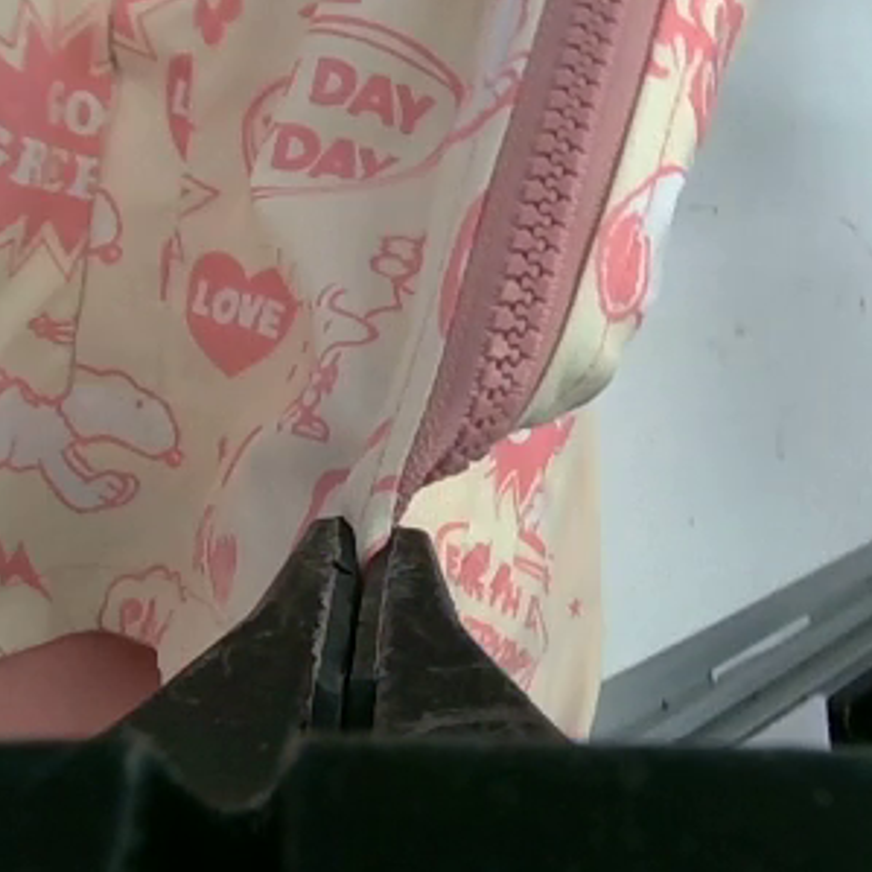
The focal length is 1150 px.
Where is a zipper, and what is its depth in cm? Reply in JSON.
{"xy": [555, 179], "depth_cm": 14.5}
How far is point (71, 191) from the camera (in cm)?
24.6
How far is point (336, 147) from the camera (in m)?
0.214
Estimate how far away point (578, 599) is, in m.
0.369
